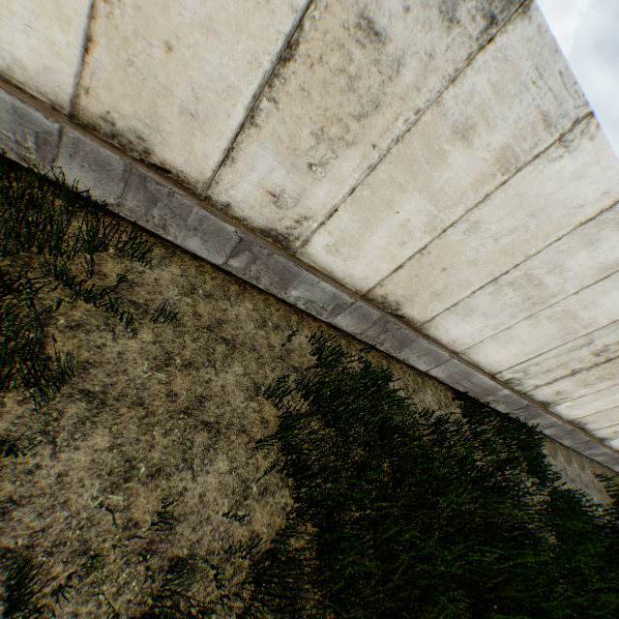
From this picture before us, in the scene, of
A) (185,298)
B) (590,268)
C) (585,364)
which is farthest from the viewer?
(585,364)

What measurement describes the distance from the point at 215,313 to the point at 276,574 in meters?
2.56

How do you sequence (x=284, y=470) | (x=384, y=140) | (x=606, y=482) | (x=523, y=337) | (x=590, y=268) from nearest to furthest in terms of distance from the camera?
(x=384, y=140), (x=284, y=470), (x=590, y=268), (x=523, y=337), (x=606, y=482)

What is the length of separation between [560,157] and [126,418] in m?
4.71

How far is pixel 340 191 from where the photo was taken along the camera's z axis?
3.31 meters

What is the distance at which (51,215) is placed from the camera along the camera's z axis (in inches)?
106

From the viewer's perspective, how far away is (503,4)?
89.9 inches

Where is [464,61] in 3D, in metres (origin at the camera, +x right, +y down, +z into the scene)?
(1.27, -2.02, 2.53)

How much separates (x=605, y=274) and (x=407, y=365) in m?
3.21

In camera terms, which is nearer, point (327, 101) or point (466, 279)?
point (327, 101)

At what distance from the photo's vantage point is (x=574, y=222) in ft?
11.9

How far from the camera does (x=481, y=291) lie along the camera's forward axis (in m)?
4.44

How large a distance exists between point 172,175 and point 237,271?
1.32 m

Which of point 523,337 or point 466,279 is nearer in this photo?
point 466,279

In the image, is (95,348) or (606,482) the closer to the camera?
(95,348)

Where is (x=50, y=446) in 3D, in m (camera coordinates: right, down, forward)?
(-1.80, 0.95, 2.15)

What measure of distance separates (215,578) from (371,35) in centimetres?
428

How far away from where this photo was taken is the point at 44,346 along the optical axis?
2.45 meters

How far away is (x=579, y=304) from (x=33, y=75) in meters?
6.94

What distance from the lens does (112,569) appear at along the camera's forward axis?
2008mm

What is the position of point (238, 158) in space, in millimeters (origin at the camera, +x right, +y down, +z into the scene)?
(-700, -1491, 3049)

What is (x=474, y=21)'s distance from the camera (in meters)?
2.35

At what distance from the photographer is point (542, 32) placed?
7.88 feet
